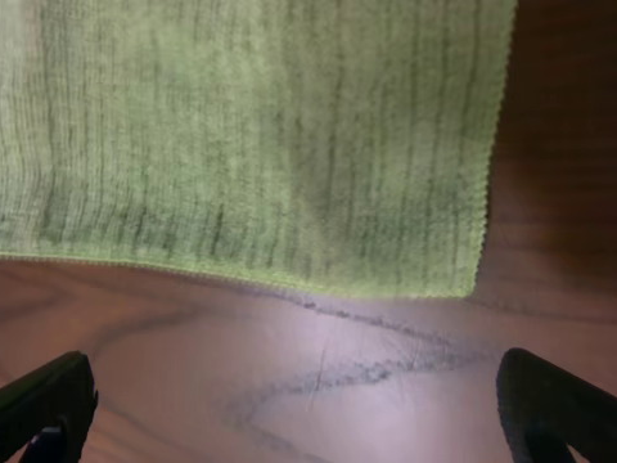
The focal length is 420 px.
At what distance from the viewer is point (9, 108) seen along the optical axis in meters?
0.199

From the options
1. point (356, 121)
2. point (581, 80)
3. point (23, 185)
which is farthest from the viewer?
point (23, 185)

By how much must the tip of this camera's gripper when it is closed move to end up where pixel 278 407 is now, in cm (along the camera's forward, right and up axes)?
(7.5, -0.8, -3.7)

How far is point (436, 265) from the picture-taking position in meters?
0.134

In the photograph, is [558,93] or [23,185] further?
[23,185]

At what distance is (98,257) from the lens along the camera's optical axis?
0.192m

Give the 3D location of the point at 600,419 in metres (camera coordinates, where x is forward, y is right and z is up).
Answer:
(0.067, 0.046, -0.030)

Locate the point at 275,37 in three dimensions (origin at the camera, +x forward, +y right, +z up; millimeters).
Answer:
(140, -11, 66)

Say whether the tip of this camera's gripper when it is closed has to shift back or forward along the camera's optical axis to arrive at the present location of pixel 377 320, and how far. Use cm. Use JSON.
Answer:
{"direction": "forward", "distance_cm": 5.1}

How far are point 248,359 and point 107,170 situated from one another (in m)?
0.103

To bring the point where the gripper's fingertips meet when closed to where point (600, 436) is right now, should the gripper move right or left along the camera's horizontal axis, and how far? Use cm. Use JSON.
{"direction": "right", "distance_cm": 4.9}

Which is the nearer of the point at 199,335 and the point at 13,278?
the point at 199,335

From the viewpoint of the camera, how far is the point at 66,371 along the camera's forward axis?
0.084m

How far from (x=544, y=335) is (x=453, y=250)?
3.6 centimetres

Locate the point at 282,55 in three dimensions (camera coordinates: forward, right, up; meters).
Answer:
(0.140, -0.009, 0.059)

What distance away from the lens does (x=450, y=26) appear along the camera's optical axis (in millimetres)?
120

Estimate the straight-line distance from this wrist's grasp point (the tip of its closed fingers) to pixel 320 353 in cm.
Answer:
6.3

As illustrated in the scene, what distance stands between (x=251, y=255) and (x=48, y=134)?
0.120 metres

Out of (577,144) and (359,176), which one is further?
(359,176)

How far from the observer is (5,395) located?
0.232ft

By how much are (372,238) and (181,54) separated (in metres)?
0.099

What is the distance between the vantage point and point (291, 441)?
17.0 cm

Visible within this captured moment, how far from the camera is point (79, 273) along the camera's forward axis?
0.202 m

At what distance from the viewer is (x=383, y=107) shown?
0.131 m

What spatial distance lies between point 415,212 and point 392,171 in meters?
0.015

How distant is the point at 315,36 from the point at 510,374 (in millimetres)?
112

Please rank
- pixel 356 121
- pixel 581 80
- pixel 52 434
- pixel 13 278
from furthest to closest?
pixel 13 278, pixel 356 121, pixel 581 80, pixel 52 434
